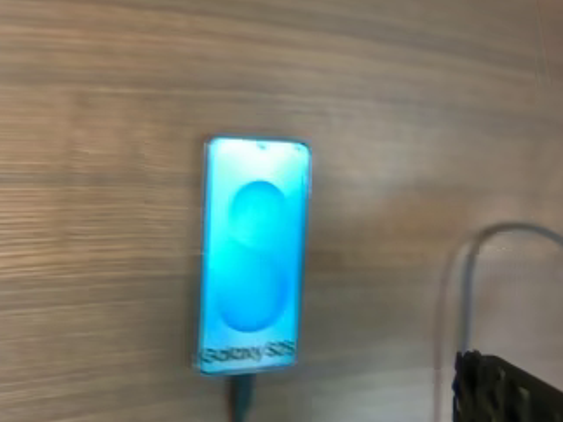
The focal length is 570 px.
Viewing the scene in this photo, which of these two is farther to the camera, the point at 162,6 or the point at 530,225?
the point at 530,225

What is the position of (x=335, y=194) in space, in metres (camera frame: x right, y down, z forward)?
(0.035, -0.012, 0.389)

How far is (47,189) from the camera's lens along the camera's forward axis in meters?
0.289

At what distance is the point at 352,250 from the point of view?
40.2cm

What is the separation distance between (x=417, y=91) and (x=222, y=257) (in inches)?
7.44

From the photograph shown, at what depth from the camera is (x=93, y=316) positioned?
311 millimetres

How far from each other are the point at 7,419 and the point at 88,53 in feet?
0.666

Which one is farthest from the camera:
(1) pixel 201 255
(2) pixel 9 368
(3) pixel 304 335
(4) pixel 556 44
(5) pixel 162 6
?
(4) pixel 556 44

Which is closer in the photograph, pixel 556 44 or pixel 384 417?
pixel 384 417

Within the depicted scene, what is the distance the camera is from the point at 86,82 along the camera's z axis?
0.293 metres

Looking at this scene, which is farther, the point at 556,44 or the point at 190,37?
the point at 556,44

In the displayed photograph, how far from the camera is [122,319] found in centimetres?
32.0

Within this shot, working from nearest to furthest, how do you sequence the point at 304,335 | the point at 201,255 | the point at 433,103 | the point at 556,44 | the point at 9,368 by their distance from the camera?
1. the point at 9,368
2. the point at 201,255
3. the point at 304,335
4. the point at 433,103
5. the point at 556,44

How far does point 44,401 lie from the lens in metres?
0.302

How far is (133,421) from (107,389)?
0.088ft

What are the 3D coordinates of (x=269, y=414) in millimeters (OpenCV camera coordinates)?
(-9, 133, 381)

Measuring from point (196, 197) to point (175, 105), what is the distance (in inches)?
2.21

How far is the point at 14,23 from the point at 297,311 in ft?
0.790

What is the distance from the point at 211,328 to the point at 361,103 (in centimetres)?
18.0

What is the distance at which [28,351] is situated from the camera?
0.294 meters

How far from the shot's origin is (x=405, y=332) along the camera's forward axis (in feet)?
1.431

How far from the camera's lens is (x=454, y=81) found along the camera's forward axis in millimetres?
433

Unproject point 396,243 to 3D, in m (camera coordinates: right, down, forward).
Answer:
(0.080, 0.022, 0.422)
